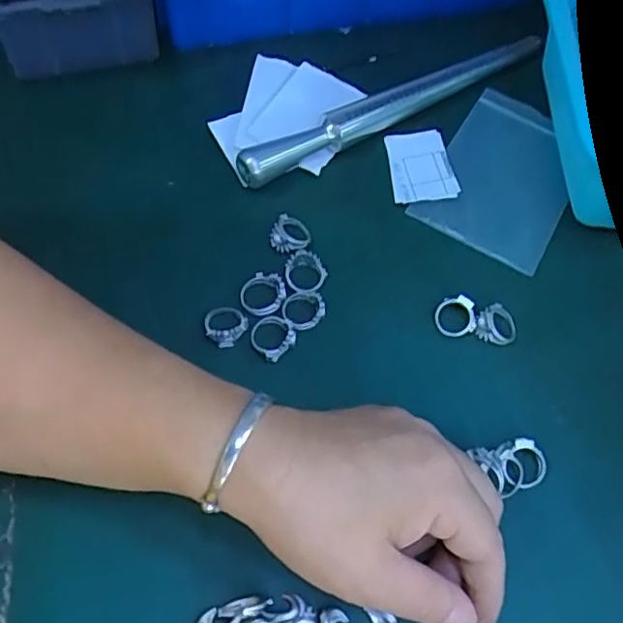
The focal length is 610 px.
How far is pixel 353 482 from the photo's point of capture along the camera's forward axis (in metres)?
0.219

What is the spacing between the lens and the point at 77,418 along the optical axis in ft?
0.739

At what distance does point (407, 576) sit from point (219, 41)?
34.4cm

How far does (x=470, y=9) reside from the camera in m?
0.407

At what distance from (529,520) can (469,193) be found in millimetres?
183

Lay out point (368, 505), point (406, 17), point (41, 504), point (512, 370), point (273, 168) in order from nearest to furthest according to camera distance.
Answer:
point (368, 505) → point (41, 504) → point (512, 370) → point (273, 168) → point (406, 17)

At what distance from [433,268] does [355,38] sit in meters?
0.187

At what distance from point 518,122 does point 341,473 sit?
27.8 centimetres

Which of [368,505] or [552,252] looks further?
[552,252]

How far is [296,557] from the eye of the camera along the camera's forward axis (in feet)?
0.721

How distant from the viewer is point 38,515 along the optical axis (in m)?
0.267

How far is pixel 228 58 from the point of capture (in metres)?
0.401

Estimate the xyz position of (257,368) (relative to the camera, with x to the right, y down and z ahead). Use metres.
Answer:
(-0.027, 0.029, 0.311)

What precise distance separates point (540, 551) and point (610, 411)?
0.082 metres

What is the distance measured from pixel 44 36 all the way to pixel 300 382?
26.9 cm

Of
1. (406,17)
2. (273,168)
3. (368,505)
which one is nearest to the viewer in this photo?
(368,505)

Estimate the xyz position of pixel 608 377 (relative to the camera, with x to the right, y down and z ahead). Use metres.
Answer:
(0.153, 0.034, 0.317)

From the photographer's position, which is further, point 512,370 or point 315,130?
point 315,130

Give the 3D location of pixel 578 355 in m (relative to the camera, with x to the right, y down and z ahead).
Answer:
(0.141, 0.023, 0.322)

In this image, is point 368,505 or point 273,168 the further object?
point 273,168

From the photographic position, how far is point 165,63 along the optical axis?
0.402m

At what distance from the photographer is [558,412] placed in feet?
1.007

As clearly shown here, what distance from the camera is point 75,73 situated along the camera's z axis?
0.402 metres
